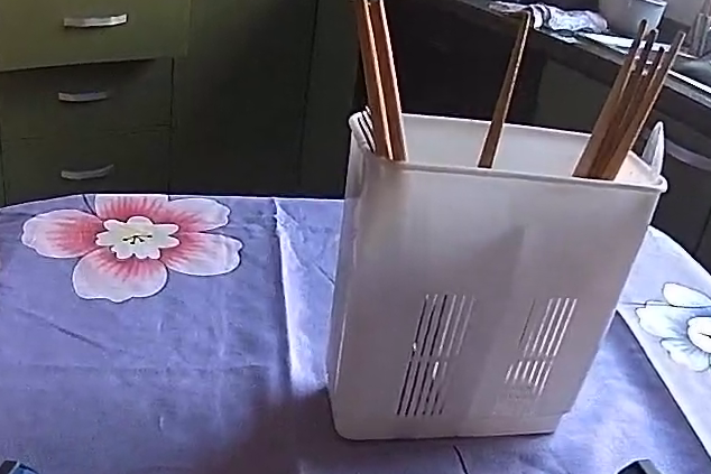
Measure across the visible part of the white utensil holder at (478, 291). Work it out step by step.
True size ≈ 16.2 cm
Opposite edges: (479, 435), (511, 126)
Apparent size = √((511 − 479)² + (435 − 126)²) = 311 px
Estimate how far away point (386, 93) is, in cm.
25.2
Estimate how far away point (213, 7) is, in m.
1.68
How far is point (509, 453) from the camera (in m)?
0.36
